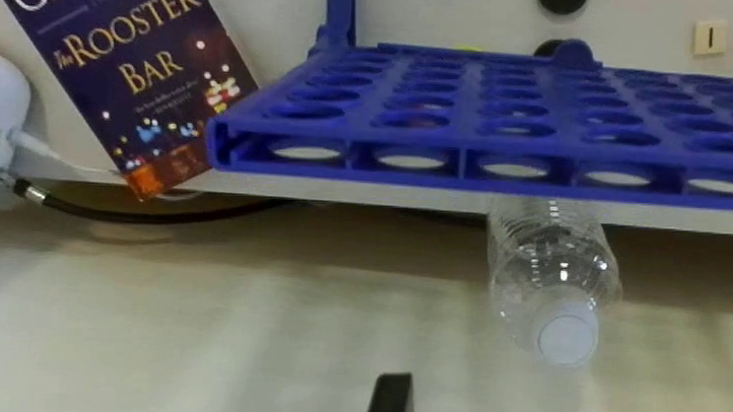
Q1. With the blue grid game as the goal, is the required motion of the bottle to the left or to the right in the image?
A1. Left.

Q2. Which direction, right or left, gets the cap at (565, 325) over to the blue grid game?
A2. Left.

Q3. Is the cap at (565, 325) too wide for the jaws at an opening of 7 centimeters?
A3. No.

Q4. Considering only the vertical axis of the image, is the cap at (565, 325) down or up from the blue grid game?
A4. Down.

